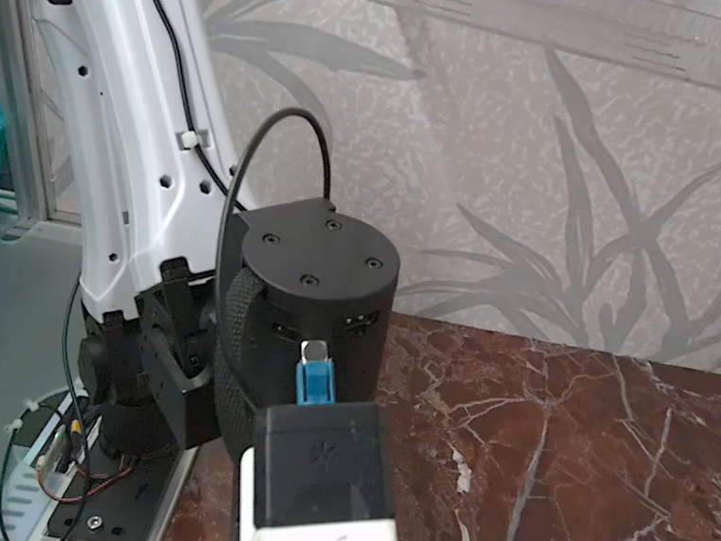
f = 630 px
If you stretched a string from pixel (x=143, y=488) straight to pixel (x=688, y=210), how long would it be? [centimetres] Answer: 63.5 centimetres
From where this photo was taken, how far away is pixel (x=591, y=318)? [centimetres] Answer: 80.8 centimetres
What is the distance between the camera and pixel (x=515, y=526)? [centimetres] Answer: 53.0 centimetres
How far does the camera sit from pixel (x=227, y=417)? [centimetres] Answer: 25.4 centimetres
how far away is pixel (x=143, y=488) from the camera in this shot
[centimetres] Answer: 50.2 centimetres
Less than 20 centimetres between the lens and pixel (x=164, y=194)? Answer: no
